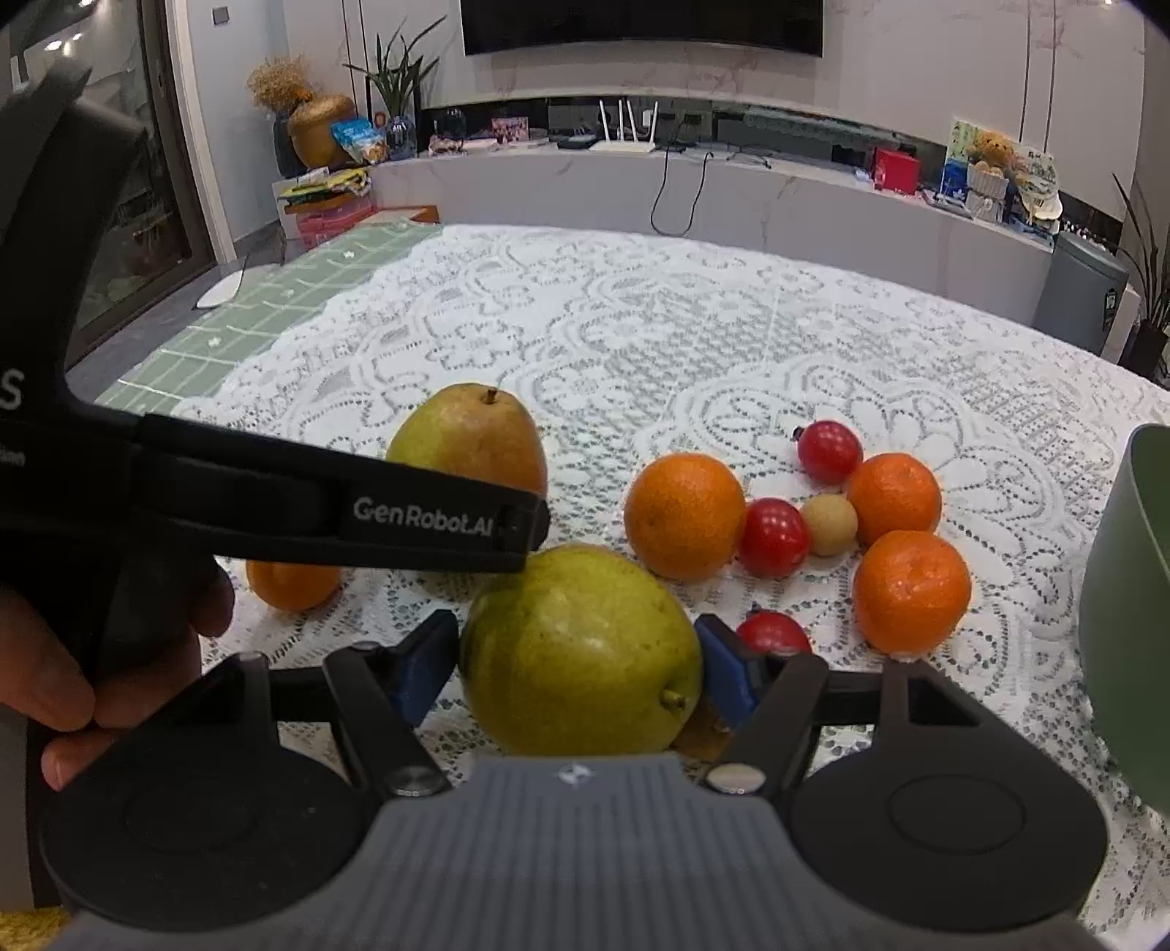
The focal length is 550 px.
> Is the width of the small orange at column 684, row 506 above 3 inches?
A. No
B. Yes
A. No
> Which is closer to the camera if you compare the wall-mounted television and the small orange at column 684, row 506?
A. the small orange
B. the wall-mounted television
A. the small orange
